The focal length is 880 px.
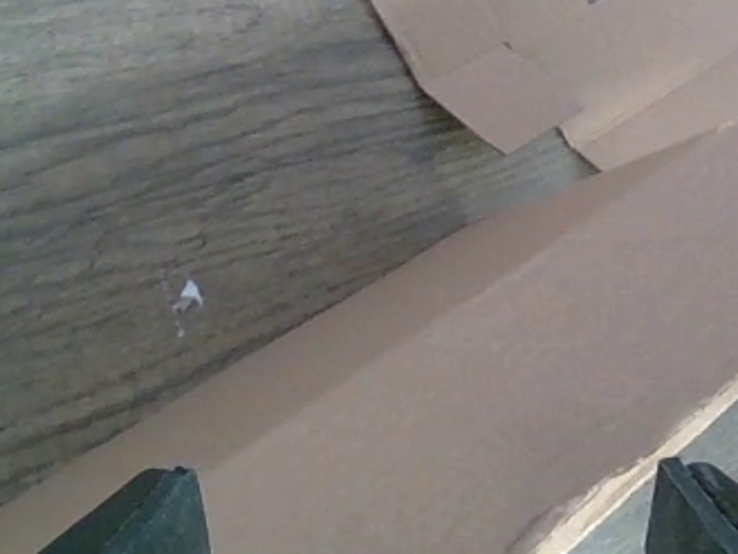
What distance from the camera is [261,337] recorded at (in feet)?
1.247

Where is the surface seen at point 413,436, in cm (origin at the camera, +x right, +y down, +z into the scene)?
(0.9, 3.2, 18.4)

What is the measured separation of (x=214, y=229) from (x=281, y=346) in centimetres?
6.7

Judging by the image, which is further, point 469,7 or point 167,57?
point 469,7

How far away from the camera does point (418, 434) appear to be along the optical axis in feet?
0.604

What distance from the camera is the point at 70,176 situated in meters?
0.362

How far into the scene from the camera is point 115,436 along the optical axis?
355 mm

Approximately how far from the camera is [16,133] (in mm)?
358

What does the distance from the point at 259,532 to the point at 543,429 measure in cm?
5.9

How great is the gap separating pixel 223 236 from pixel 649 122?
238 mm

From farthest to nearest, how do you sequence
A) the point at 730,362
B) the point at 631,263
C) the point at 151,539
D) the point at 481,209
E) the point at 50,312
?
the point at 481,209 → the point at 50,312 → the point at 631,263 → the point at 730,362 → the point at 151,539

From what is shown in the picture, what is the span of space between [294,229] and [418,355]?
0.641 feet

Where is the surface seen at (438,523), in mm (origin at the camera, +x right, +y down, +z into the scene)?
(13, 44, 163)

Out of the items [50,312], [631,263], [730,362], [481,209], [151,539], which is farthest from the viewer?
[481,209]

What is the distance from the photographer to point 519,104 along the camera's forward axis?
41.5 cm

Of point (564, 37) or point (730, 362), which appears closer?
point (730, 362)

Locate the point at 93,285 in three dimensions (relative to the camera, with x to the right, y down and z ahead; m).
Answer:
(-0.110, 0.003, 0.360)

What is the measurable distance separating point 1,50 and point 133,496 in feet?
1.057

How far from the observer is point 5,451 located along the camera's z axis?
0.342m

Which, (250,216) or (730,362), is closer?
(730,362)

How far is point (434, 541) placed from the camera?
16.0 cm

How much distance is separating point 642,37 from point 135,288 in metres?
0.302

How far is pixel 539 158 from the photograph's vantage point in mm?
441
